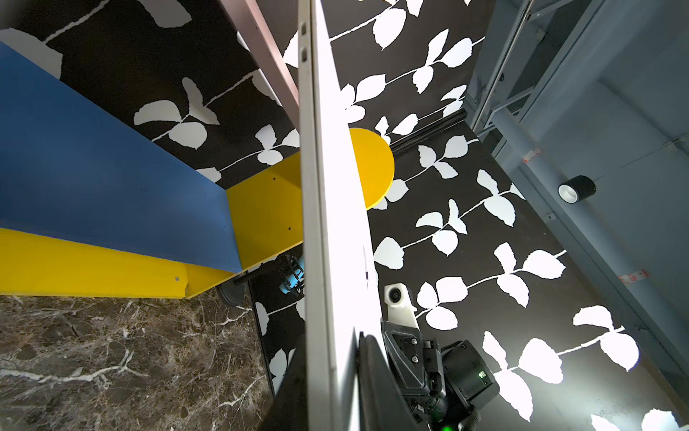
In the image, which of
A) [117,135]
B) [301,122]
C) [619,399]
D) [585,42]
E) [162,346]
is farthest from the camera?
[585,42]

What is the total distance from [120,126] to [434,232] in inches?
31.97

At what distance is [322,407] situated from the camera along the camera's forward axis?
2.34 inches

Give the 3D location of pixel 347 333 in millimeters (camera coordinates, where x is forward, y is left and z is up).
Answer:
(81, -3, -39)

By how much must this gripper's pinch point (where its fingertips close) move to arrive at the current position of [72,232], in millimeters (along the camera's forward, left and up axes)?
(152, 273, 28)

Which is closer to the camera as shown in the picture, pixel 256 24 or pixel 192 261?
pixel 256 24

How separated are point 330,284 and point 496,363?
0.824 metres

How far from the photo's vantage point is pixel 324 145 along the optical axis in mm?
89

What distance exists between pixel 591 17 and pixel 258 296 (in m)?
2.709

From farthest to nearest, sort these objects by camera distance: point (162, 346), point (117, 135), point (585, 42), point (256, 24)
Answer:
point (585, 42)
point (162, 346)
point (117, 135)
point (256, 24)

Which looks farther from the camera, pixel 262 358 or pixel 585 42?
pixel 585 42

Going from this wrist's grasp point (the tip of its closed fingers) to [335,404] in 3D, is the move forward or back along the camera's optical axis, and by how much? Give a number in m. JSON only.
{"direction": "back", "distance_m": 0.035}

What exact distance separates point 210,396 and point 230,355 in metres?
0.100

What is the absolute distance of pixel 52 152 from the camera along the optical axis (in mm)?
261

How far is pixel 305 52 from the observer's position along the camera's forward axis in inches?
3.94

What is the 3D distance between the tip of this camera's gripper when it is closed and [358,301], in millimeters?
26

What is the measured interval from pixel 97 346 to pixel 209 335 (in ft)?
0.755

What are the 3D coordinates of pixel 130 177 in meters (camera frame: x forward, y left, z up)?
(0.345, 0.296, 0.042)

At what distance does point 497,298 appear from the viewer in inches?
27.93

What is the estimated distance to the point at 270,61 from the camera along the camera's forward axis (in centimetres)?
18.5

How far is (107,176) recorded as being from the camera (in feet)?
1.018

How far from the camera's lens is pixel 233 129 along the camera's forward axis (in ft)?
1.950

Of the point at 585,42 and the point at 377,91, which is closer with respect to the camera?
the point at 377,91

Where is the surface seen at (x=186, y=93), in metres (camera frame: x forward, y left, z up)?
(0.485, 0.305, 0.217)

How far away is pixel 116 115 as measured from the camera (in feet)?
1.536

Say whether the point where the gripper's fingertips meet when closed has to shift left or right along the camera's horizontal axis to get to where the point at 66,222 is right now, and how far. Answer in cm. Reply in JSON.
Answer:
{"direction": "left", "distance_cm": 27.7}

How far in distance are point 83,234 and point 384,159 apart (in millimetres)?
477
